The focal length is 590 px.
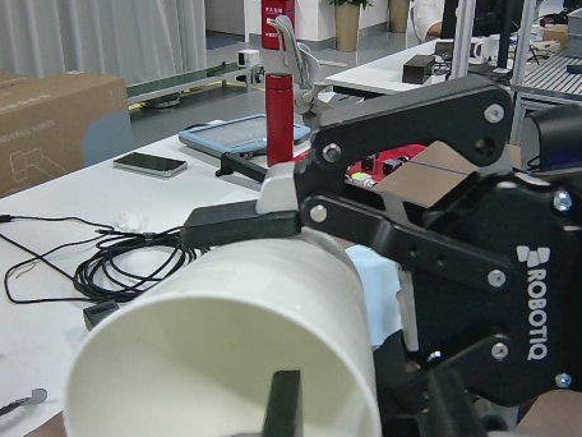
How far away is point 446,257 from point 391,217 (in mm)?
20

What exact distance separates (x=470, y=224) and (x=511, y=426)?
8.5 cm

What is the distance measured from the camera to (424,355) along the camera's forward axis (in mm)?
193

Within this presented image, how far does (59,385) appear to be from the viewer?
0.772 meters

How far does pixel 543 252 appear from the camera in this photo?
17.8cm

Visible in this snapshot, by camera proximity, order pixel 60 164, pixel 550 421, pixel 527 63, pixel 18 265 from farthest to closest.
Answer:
pixel 60 164, pixel 527 63, pixel 18 265, pixel 550 421

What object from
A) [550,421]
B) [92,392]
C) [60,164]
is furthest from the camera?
[60,164]

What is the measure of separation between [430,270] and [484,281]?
1.7cm

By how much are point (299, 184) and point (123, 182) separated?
1.222 metres

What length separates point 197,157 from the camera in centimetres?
146.8

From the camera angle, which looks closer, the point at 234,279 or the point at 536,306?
the point at 234,279

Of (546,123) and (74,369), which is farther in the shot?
(546,123)

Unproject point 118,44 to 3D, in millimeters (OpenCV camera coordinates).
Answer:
(-1190, -1203, 4117)

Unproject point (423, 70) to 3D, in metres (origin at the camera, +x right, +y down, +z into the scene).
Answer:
(0.479, -0.535, 2.102)

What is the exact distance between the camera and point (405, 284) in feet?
0.620

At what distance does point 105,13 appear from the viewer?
3.975 metres

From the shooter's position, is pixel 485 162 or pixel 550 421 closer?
pixel 485 162

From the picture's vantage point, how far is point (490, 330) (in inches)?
7.35

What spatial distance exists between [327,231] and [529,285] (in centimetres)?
6.5

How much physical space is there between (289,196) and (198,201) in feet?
3.547

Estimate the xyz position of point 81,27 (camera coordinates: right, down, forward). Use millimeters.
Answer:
(-1352, -1233, 3861)

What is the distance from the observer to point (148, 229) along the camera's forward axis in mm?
1141

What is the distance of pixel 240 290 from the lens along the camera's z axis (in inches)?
5.67
